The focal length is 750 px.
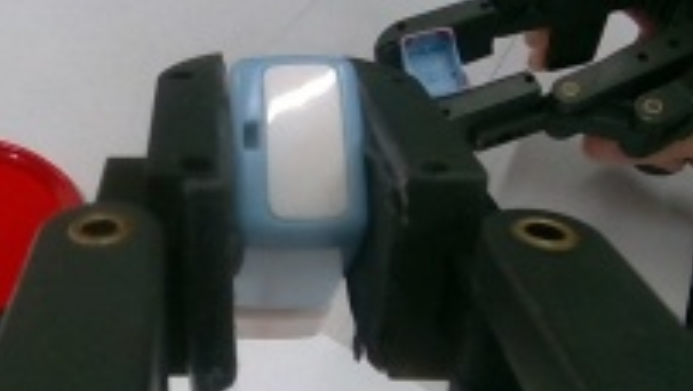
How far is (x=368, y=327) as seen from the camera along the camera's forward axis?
3.81 inches

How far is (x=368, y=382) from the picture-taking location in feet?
0.783

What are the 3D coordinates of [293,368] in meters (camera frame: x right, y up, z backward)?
(-0.017, -0.054, -0.232)

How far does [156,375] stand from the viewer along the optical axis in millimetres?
59

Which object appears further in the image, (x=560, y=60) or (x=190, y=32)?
(x=190, y=32)

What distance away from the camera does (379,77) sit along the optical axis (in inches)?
4.18

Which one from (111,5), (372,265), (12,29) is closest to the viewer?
(372,265)

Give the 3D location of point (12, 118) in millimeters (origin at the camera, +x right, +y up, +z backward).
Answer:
(-123, 28, -259)

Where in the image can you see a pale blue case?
(293, 166)

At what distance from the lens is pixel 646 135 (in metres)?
0.226

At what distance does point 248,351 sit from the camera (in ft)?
0.757

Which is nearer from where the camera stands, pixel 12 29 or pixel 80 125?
pixel 80 125

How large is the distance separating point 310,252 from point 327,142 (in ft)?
0.048

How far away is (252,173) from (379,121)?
17mm

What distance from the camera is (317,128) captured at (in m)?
0.099

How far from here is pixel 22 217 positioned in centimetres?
21.8
